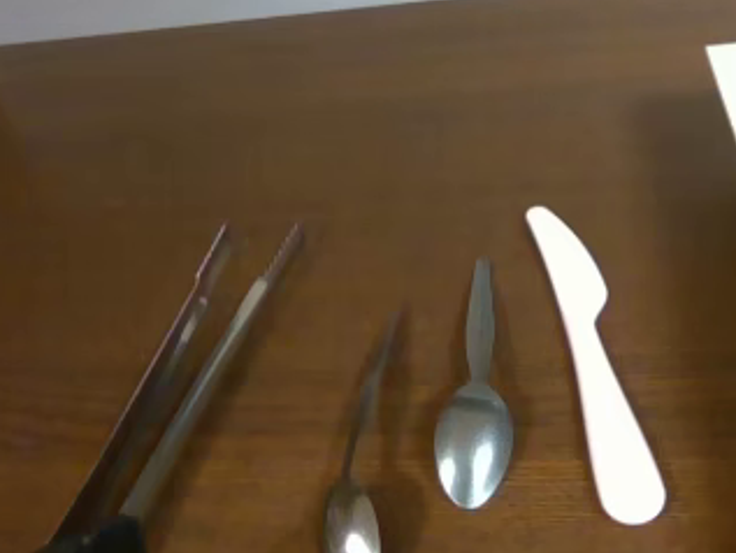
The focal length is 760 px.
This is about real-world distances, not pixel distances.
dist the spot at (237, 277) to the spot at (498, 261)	5.1 in
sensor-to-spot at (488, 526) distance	10.0 in
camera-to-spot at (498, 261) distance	13.9 in
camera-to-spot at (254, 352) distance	13.8 in
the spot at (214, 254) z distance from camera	16.2 in
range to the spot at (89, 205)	18.9 in
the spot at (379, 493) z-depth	10.9 in
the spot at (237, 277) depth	15.5 in
